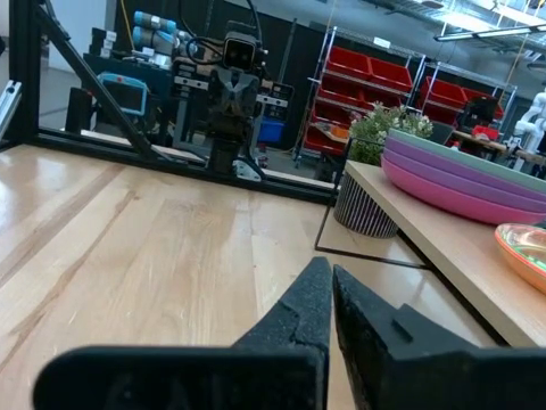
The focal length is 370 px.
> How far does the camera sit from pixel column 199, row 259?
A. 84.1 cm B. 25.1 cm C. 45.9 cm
C.
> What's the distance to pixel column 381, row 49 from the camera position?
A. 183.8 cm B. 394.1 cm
B.
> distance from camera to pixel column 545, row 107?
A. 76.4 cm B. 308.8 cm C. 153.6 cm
B.
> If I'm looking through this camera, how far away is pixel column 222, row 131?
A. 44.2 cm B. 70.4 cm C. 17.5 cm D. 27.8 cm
B.
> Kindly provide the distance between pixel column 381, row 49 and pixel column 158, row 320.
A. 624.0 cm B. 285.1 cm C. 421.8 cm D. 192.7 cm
C.
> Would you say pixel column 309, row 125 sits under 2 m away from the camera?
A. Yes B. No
B.
